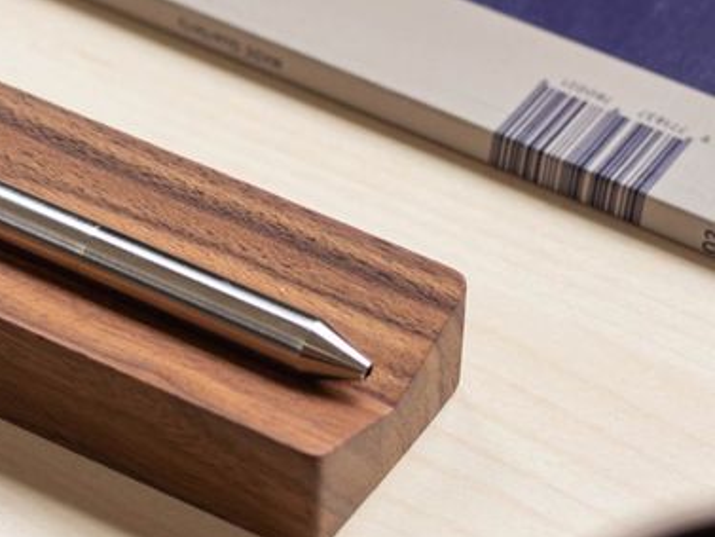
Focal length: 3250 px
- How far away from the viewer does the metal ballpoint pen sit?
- 54.5 centimeters.
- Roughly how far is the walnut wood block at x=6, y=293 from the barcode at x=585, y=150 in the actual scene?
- 11.6 centimeters.
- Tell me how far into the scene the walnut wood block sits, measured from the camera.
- 53.9 centimeters.
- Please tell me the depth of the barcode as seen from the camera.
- 58.5 centimeters.
